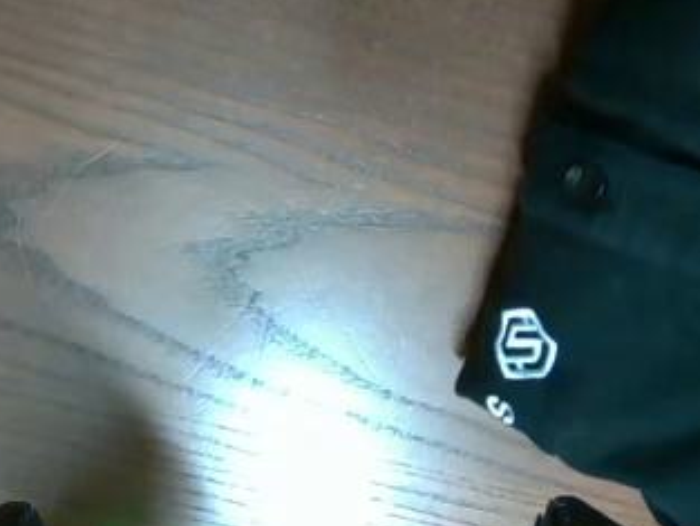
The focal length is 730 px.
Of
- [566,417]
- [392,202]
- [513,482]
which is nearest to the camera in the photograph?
[566,417]

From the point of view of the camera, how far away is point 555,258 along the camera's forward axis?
0.740ft

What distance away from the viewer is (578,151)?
0.218 metres

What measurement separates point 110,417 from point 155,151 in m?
0.105

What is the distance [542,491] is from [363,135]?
0.155 m

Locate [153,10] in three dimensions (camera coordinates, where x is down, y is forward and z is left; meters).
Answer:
(-0.083, 0.237, 0.065)

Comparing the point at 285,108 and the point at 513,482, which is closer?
the point at 285,108

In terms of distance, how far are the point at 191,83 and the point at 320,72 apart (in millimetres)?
44

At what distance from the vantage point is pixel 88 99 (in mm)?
243

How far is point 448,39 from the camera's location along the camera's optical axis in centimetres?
24.3

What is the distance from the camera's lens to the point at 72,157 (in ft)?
0.814

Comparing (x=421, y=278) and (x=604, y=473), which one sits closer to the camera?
(x=604, y=473)

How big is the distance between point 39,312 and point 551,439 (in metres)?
0.186

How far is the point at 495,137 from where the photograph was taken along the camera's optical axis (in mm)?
252

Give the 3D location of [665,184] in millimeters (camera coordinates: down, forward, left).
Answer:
(-22, 209, -87)

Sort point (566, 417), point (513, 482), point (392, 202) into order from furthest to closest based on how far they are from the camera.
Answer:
point (513, 482), point (392, 202), point (566, 417)

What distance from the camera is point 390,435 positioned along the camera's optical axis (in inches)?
11.03

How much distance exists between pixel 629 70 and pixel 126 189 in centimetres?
16.4

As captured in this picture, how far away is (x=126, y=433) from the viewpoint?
0.908ft

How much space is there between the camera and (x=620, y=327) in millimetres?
222

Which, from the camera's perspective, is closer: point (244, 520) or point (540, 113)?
point (540, 113)

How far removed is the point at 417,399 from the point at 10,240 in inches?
6.36

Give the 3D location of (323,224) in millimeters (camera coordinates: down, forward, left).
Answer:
(-13, 257, 10)
